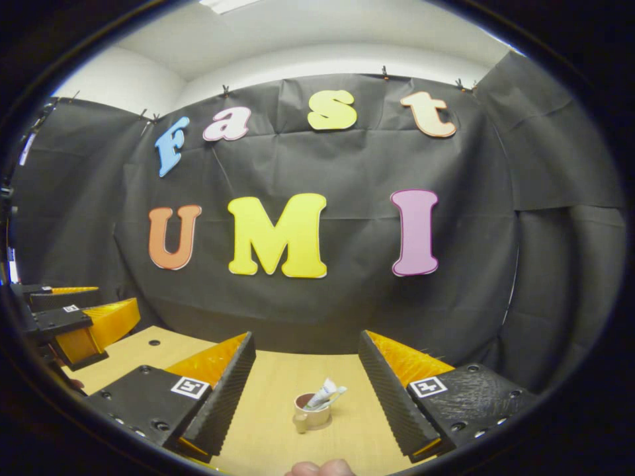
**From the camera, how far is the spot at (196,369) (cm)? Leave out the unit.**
8.0

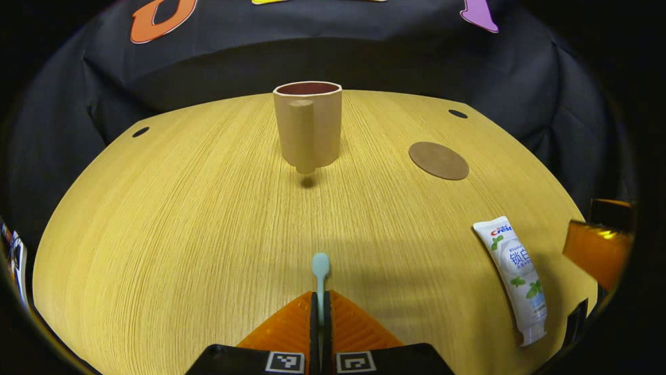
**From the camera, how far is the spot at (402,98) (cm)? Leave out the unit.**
48.8

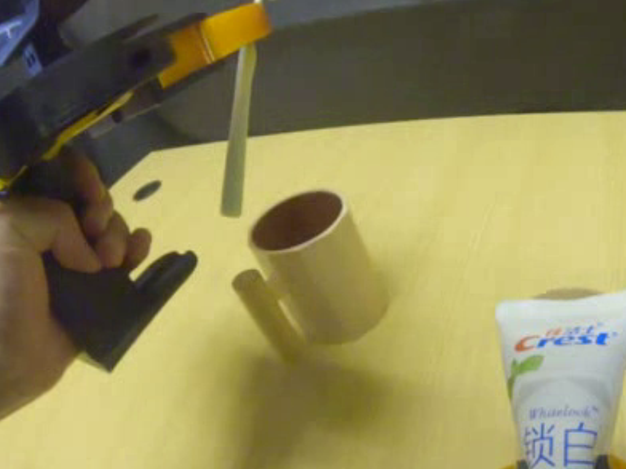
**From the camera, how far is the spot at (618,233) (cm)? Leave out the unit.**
34.2

